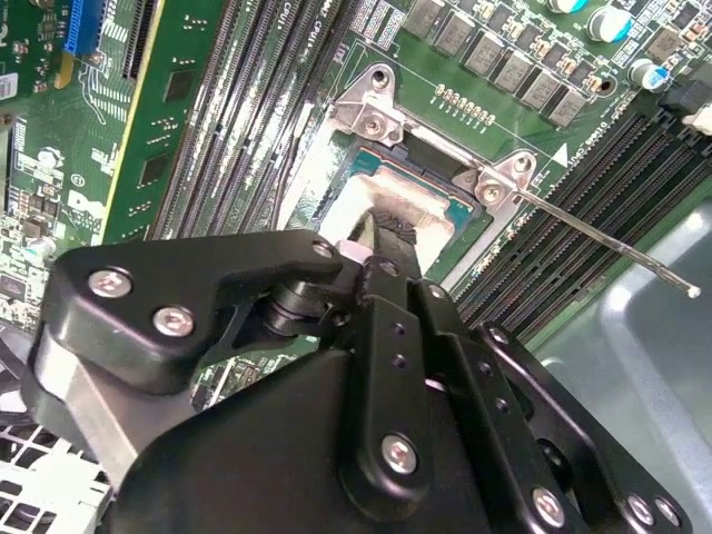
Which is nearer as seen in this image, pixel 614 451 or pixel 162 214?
pixel 614 451

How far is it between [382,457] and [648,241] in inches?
6.05

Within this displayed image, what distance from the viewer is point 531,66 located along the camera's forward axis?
0.131 meters

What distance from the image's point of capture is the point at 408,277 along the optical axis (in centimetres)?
13.3

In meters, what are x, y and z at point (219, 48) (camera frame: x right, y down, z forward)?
(-0.041, -0.066, 0.134)

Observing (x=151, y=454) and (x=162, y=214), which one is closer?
(x=151, y=454)

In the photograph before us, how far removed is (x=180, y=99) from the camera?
13.3 cm

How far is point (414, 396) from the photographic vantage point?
75 millimetres

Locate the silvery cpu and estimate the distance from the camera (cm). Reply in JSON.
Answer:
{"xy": [358, 200], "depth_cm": 15.4}

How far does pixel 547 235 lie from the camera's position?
0.542ft

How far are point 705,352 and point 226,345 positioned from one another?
143mm

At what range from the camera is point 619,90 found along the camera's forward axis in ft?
0.442

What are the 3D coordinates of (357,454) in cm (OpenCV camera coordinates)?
(0.1, 2.6, 6.0)

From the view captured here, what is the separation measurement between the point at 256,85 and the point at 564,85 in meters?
0.096

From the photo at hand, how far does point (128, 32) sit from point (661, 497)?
0.183 m

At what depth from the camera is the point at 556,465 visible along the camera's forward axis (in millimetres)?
95

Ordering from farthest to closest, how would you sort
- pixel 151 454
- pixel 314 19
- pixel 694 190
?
1. pixel 694 190
2. pixel 314 19
3. pixel 151 454

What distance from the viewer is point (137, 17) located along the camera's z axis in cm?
12.4
